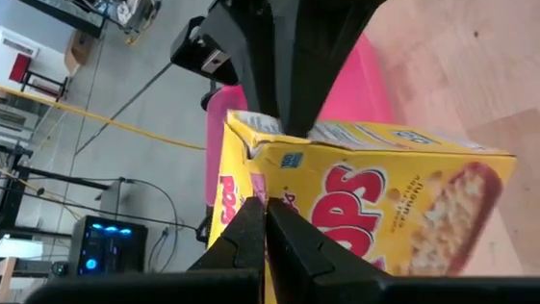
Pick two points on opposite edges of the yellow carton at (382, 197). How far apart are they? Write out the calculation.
Real size ≈ 12.8 cm
Edge pixels: (219, 171), (488, 214)
Apparent size = √((488 − 219)² + (214 − 171)²) = 272 px
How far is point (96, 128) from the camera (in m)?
4.331
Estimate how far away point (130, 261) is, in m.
2.296
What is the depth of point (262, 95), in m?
0.143
